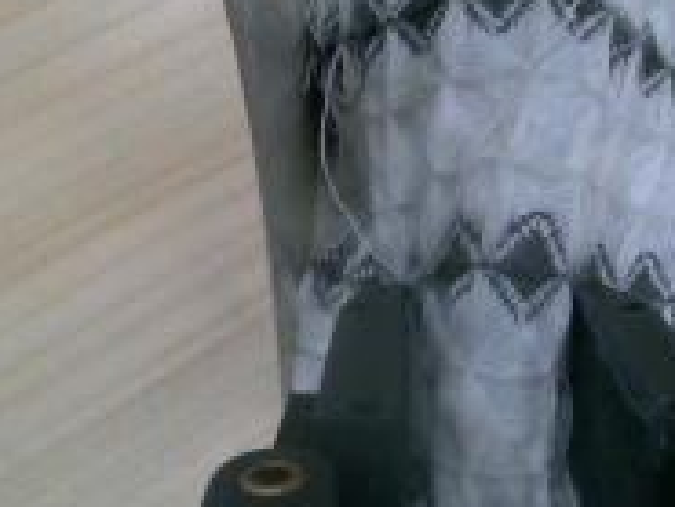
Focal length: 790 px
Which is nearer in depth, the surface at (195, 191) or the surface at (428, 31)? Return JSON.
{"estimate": "surface at (428, 31)"}
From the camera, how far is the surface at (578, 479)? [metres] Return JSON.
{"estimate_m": 0.087}
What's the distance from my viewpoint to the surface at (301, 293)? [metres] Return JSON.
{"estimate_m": 0.108}
